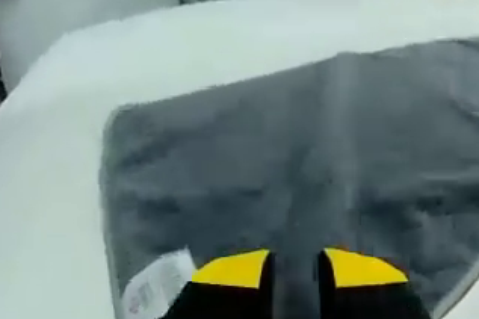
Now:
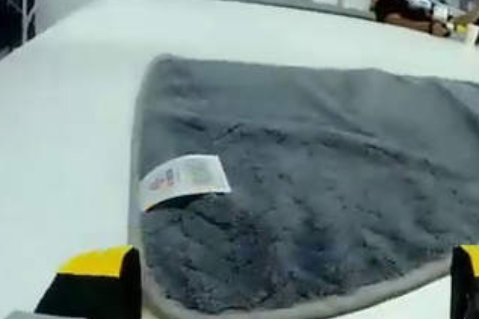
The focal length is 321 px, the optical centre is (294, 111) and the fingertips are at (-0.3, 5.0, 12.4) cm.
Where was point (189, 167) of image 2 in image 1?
[162, 276]
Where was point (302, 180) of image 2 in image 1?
[289, 245]
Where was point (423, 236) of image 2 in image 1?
[418, 280]
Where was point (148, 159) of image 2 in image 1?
[124, 267]
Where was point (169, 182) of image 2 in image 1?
[145, 303]
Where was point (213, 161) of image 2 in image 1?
[185, 260]
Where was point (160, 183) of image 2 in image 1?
[137, 306]
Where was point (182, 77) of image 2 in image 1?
[144, 135]
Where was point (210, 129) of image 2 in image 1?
[181, 203]
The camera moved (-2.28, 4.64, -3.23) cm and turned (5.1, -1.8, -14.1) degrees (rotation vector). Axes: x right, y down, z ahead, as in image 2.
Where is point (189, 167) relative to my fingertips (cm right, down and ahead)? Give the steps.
In image 1: (162, 276)
Lens distortion: too large to triangulate
Depth ≈ 17.3 cm
Right of the camera ≈ -5.9 cm
Down from the camera ≈ 3.1 cm
From the fingertips = (right, down, depth) - fingertips = (-5.9, 3.1, 17.3) - (-0.3, 5.0, 12.4) = (-5.6, -1.9, 4.9) cm
Between the fingers? no
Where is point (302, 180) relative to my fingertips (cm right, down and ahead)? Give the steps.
In image 1: (289, 245)
Lens distortion: too large to triangulate
Depth ≈ 19.7 cm
Right of the camera = (x - centre x) · depth / focal length = (302 - 294) · 19.7 / 321 = 0.5 cm
Down from the camera = (y - centre y) · depth / focal length = (180 - 111) · 19.7 / 321 = 4.2 cm
From the fingertips = (right, down, depth) - fingertips = (0.5, 4.2, 19.7) - (-0.3, 5.0, 12.4) = (0.8, -0.8, 7.3) cm
Between the fingers? no
